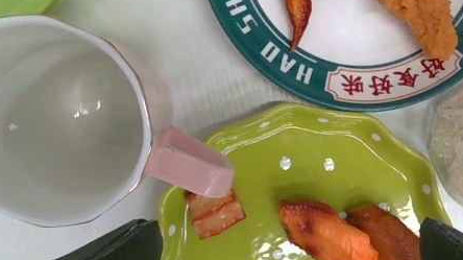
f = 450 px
**Told to pick the object farther right in the photo, which should the robot choose: the pink cup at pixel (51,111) or the pink handle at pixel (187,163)?**
the pink handle

**If you push the pink cup sideways from its left side, as seen from the camera, does it move toward the gripper or away from the gripper?**
toward the gripper

